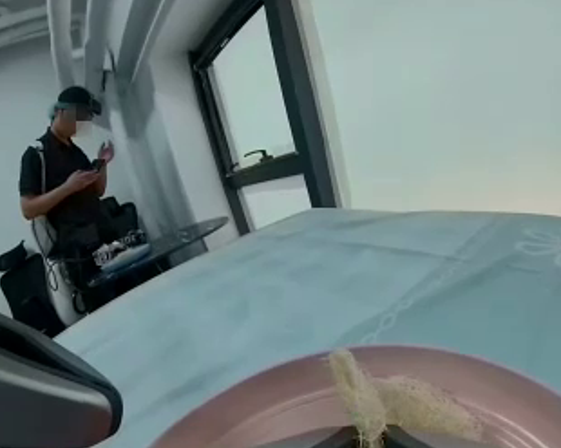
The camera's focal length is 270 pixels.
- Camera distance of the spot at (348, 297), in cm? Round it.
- Approximately 29 centimetres.
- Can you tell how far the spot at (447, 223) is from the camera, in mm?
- Approximately 423 millimetres.
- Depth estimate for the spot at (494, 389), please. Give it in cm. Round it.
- Approximately 9 centimetres.
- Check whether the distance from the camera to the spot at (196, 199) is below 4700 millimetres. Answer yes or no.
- Yes.
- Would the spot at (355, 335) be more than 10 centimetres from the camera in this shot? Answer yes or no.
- Yes.
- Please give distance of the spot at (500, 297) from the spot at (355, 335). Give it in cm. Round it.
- Approximately 14 centimetres.
